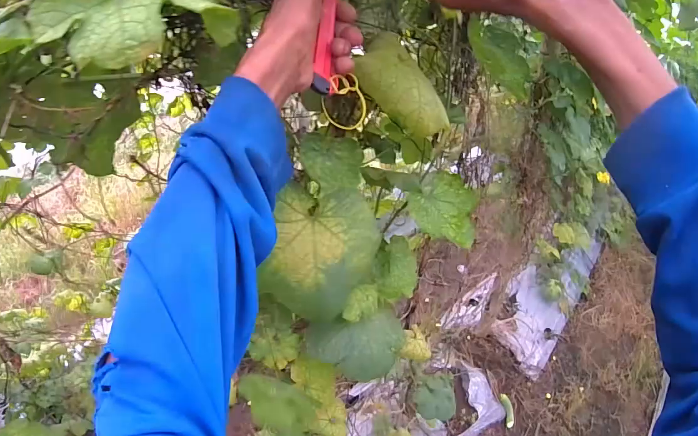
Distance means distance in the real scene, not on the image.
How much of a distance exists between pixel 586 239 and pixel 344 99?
216.8 cm

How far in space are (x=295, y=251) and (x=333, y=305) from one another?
0.264 ft

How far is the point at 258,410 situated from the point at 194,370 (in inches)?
12.18

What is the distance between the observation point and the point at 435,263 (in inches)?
37.04

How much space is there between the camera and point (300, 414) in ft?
1.490

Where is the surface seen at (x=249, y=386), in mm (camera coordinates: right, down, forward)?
(-140, 239, 497)

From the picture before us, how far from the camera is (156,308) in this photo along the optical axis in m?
0.196

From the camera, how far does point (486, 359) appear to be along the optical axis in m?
1.834

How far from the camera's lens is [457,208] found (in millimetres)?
598

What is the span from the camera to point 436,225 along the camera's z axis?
1.867 ft

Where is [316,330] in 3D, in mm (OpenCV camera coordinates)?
(-44, 153, 510)

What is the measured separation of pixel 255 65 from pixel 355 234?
0.235m

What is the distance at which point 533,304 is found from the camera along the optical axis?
2.074 m

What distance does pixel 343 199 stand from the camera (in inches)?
17.89

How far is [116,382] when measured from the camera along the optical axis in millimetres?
175

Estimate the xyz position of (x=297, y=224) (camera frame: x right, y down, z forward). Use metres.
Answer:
(-0.058, 0.007, 0.431)

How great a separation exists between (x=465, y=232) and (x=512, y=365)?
158.6 cm
